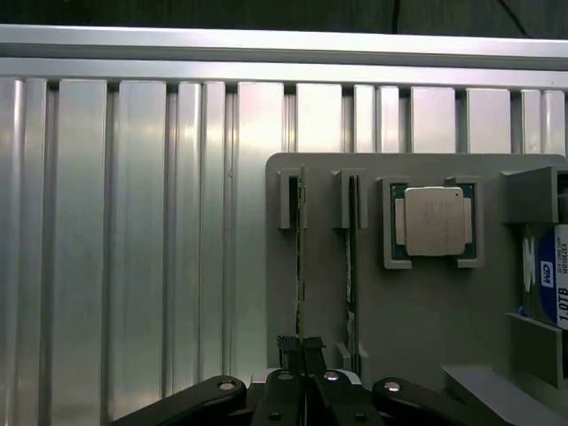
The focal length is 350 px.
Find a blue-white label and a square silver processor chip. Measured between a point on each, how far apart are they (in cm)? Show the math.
Blue-white label: at (551, 259), depth ≈ 20.3 cm
Square silver processor chip: at (435, 215), depth ≈ 21.7 cm
Offset in the image plane ≈ 6.8 cm
Depth offset = 21.7 - 20.3 = 1.4 cm
Total distance = sqrt(offset in the image plane^2 + depth offset^2) = sqrt(6.8^2 + 1.4^2) = 6.9 cm
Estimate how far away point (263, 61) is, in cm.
24.2
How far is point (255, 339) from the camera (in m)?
0.23
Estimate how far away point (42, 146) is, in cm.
23.1
